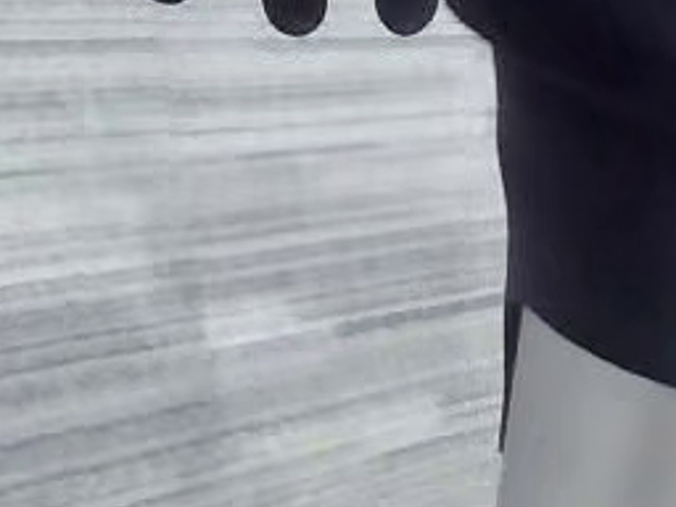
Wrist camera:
Relative to the camera, is the spot at (553,415) farther off than the spot at (188,252)?
[A] Yes
[B] No
B

Quick one: depth of the spot at (281,450)?
[A] 606 millimetres
[B] 913 millimetres
A

The spot at (180,437) is how far from the camera?
[A] 582 millimetres
[B] 351 millimetres
[C] 966 millimetres
A

Let me know the depth of the spot at (141,479).
[A] 1163 millimetres
[B] 282 millimetres
[C] 2361 millimetres
[D] 573 millimetres
D

Judging from the image, how far is the spot at (553,415) from the spot at (141,479)?
[A] 294 millimetres
[B] 526 millimetres
B

is the camera less than 1000 millimetres away from the spot at (143,365)
[A] No
[B] Yes
B

